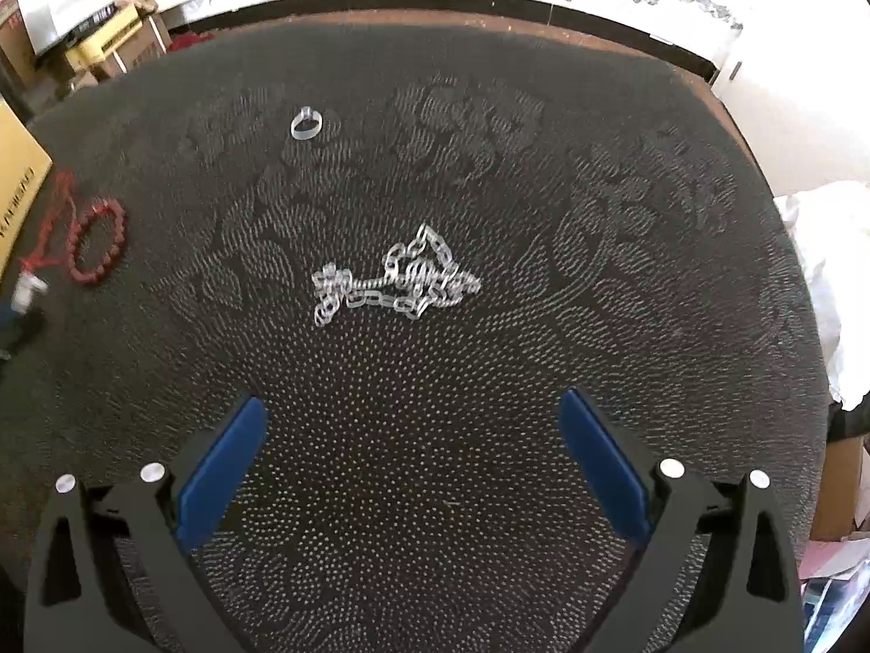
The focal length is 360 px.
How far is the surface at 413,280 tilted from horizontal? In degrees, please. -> About 1°
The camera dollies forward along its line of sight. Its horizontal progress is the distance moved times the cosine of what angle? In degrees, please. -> About 72°
